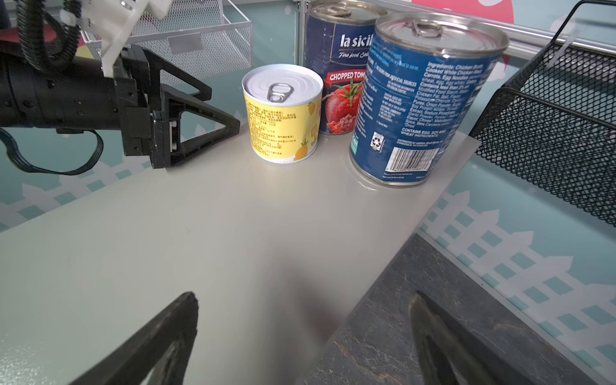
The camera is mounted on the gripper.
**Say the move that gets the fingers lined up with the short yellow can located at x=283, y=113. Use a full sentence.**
In the plane perpendicular to the gripper's axis, the tool must move to align with the short yellow can located at x=283, y=113 by 1.4 cm left and 5.6 cm up.

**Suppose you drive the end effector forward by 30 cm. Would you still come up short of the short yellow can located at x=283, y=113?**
Nope

